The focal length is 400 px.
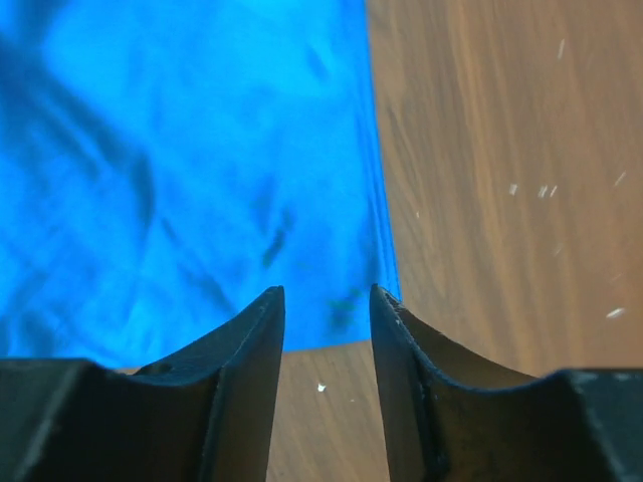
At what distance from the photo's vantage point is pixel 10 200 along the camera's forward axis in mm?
205

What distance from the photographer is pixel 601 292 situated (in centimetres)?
24.5

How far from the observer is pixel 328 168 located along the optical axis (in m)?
0.220

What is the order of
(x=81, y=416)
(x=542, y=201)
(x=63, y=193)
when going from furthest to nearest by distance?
(x=542, y=201)
(x=63, y=193)
(x=81, y=416)

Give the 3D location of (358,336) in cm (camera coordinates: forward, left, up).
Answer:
(23.3, -1.7, -5.3)

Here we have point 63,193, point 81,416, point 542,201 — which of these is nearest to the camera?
point 81,416

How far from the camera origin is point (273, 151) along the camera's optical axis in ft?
0.711

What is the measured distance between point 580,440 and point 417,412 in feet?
0.135

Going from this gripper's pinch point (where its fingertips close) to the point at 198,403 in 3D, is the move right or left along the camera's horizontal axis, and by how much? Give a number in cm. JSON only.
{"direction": "left", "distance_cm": 1.6}

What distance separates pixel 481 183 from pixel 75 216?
226 mm

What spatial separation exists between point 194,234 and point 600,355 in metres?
0.261

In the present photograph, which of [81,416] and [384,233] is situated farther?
[384,233]

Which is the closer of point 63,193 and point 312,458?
point 63,193

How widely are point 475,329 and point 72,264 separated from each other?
0.233m

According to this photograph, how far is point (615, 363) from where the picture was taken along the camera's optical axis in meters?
0.251

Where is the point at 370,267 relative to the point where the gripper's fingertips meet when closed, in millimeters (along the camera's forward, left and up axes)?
(79, -25, 6)

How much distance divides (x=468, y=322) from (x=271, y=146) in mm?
156

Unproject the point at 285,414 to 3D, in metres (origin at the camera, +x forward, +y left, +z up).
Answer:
(0.234, 0.026, -0.099)

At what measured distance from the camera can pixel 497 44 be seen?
223 mm

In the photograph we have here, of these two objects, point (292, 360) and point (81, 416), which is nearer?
point (81, 416)

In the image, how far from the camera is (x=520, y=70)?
0.226 metres

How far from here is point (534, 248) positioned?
9.39 inches

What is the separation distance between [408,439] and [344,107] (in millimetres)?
182

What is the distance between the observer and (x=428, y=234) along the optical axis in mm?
231

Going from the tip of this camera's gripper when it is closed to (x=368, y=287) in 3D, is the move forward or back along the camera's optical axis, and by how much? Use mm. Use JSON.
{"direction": "forward", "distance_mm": 80}

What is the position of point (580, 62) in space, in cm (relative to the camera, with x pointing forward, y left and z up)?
(22.9, -14.7, 10.8)

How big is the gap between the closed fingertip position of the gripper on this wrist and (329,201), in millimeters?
85
